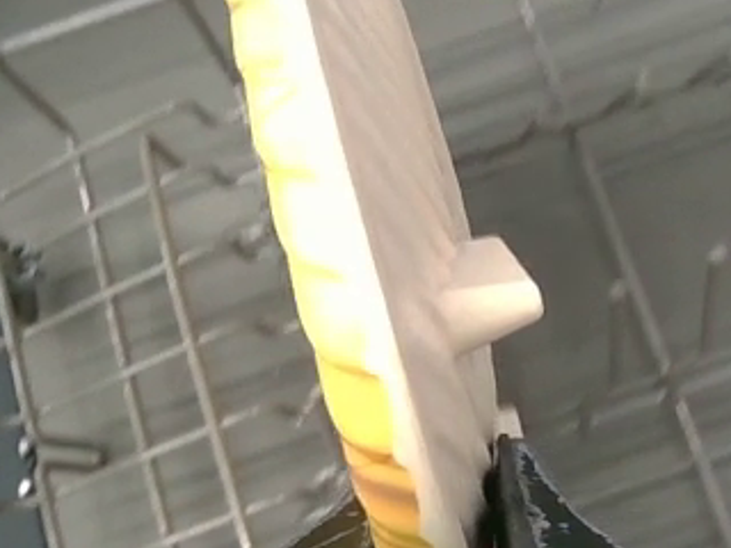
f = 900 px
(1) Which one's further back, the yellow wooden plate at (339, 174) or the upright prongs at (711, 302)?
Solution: the upright prongs
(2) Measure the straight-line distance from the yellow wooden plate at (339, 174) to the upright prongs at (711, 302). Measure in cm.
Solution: 26.7 cm
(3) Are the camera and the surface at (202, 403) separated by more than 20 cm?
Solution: yes
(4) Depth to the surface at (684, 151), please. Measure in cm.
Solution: 33.8 cm
